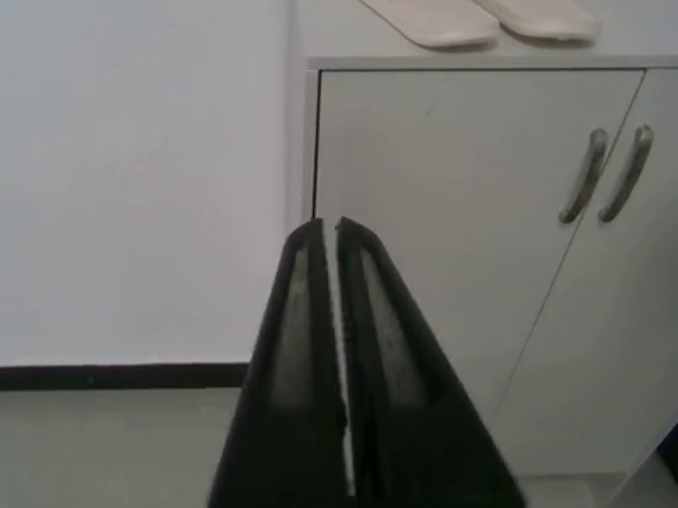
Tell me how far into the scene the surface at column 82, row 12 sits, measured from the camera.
Approximately 51.7 cm.
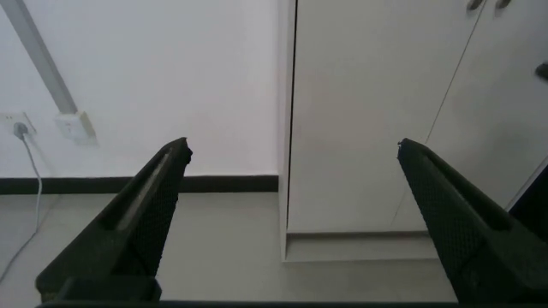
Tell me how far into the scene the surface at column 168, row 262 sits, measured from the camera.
Approximately 61.4 cm.
